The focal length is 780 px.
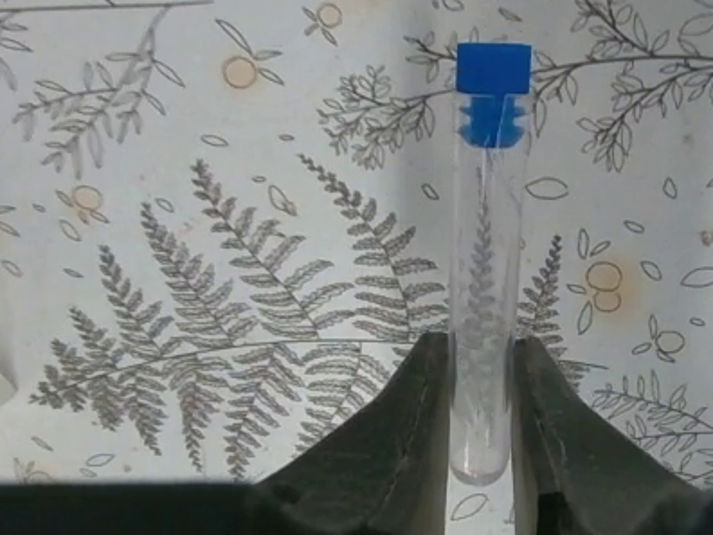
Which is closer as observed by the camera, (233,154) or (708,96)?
(708,96)

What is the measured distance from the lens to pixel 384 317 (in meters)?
0.210

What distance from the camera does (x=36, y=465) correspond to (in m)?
0.250

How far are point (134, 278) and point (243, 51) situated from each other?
7.0 centimetres

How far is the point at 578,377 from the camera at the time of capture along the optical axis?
0.656 ft

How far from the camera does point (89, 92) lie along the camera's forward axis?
0.216 meters

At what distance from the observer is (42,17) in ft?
0.705

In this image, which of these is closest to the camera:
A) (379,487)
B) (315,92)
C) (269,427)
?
(379,487)

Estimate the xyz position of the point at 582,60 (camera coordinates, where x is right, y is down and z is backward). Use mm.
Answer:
(54, -50, -181)

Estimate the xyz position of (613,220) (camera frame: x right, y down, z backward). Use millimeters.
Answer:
(64, -12, -188)

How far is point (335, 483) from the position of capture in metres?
0.078

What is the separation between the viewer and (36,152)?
0.225 metres

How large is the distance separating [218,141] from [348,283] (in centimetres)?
5.0

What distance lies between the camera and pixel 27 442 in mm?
249

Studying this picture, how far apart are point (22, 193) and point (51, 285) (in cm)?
2.6

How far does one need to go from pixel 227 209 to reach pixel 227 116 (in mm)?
25

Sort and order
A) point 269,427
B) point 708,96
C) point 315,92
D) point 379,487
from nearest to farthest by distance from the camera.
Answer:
point 379,487 < point 708,96 < point 315,92 < point 269,427

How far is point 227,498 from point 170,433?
0.209m

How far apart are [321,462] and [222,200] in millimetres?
137

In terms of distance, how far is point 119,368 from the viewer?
0.234 m

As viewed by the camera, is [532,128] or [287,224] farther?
[287,224]

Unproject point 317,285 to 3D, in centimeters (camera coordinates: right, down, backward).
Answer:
(-0.9, 0.5, -21.3)

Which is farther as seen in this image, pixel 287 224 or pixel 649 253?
pixel 287 224
